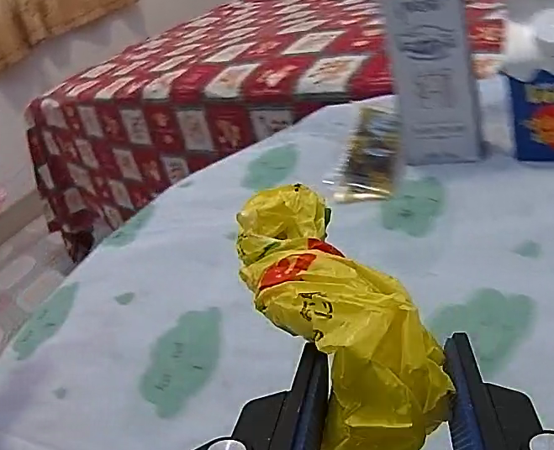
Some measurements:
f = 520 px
Prompt: How far away from the viewer does the point at [32, 332] sit?
(A) 0.795m (B) 0.199m (C) 0.501m (D) 0.316m
Response: (D)

Prompt: I want to know how far the point at [166, 160] is from the camera.
(A) 1.001m (B) 1.792m (C) 0.559m
Response: (A)

Prompt: Straight-line distance, the point at [401, 163] to the point at [262, 235]?
(A) 0.227m (B) 0.122m
Response: (A)

Prompt: closer one? the point at [262, 235] / the point at [2, 19]
(A) the point at [262, 235] (B) the point at [2, 19]
Response: (A)

Prompt: Give the depth of the point at [11, 329] relative to the camera.
(A) 1.533m (B) 0.918m
Response: (A)

Prompt: At what distance from the camera does the point at [401, 163] appear?
(A) 0.239m (B) 0.160m (C) 0.358m
Response: (C)

